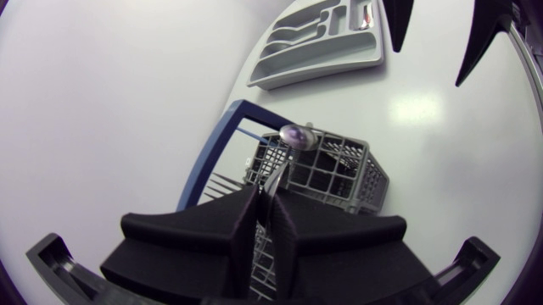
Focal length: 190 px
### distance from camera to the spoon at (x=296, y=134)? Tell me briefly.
Somewhere near 0.158 m.

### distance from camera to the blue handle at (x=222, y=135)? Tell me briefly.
Somewhere near 0.139 m.

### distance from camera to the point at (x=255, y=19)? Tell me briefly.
Somewhere near 0.833 m.

